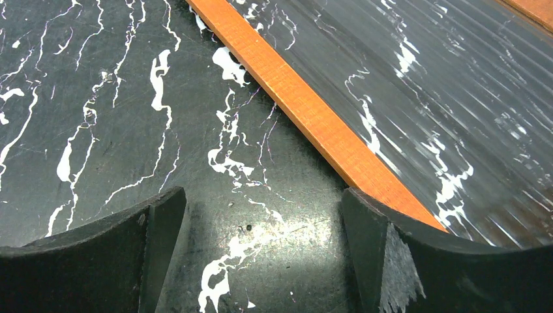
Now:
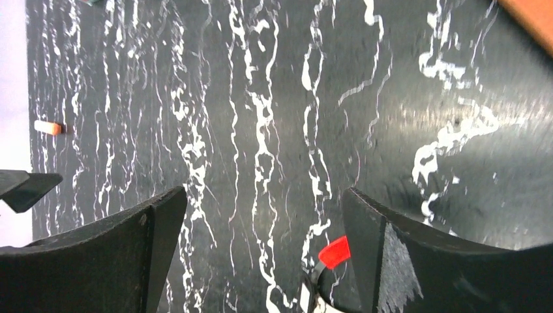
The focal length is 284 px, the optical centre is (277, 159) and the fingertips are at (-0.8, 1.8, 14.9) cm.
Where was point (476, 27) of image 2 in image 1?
[261, 128]
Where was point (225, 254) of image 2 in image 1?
out of view
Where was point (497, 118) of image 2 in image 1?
[287, 223]
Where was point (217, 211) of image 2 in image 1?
out of view
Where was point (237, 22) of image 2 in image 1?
out of view
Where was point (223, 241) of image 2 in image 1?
out of view
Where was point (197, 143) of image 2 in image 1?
out of view
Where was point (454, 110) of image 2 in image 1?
[245, 213]
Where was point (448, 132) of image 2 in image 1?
[240, 242]
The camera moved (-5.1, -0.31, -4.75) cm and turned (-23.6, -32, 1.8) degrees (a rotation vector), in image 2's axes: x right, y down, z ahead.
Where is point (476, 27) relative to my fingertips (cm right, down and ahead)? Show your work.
Same point in image 1: (261, 128)
Lens distortion: small
Without the rotation = (261, 128) rotated by (23.6, 32, -1.8) degrees = (444, -26)
Shift in y = -26 - 27 = -53 px
Pixels from centre = -26 - 159 = -185 px
Depth = (focal length × move down - pixels from centre × move ahead) / shift = (284 × (-0.31) - (-185) × (-4.75)) / (-53) = (-88.04 - 878.75) / (-53) = -966.79 / (-53) = 18.2 cm
Right of the camera ≈ 13.0 cm
Down from the camera ≈ -8.6 cm
Offset = (right, down, depth) - fingertips = (13.0, -8.6, 18.2) - (-0.8, 1.8, 14.9) = (13.8, -10.4, 3.3) cm
Would closing now pinch that exact spot? no
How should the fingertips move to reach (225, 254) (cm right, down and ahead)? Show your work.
Same point in image 1: out of view, so can't triangulate
Depth ≈ 32.3 cm
Right of the camera = (x - centre x) × depth / focal length = (225 - 277) × 32.3 / 284 = -5.9 cm
Down from the camera = (y - centre y) × depth / focal length = (254 - 159) × 32.3 / 284 = 10.8 cm
Offset = (right, down, depth) - fingertips = (-5.9, 10.8, 32.3) - (-0.8, 1.8, 14.9) = (-5.1, 9.0, 17.4) cm
Would closing now pinch that exact spot? no
